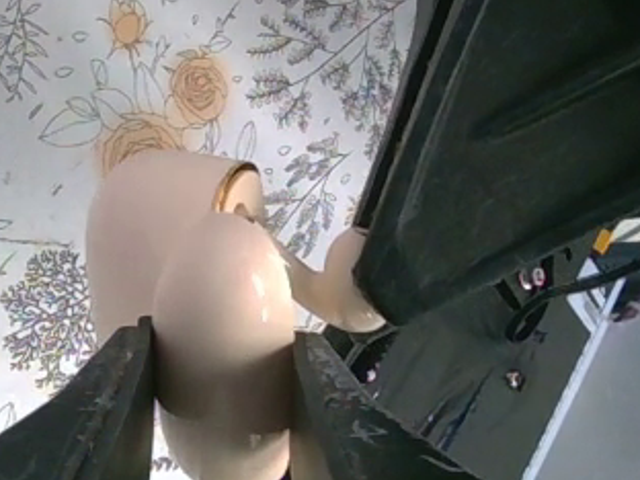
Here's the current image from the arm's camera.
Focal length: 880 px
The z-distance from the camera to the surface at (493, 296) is 46.0 centimeters.
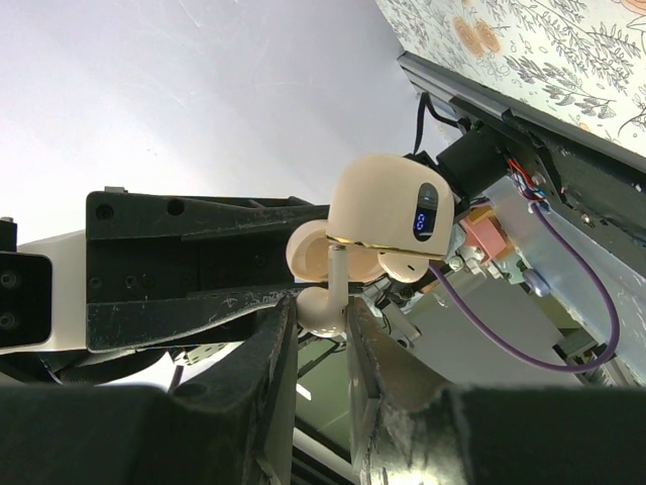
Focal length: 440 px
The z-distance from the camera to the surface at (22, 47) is 62.2 centimeters.
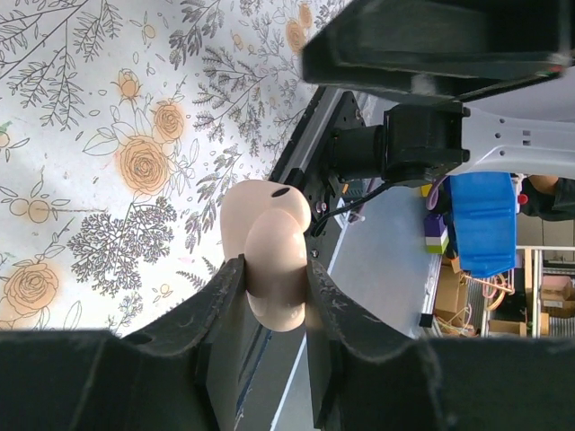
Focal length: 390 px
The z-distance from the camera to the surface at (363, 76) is 14.6 centimeters.
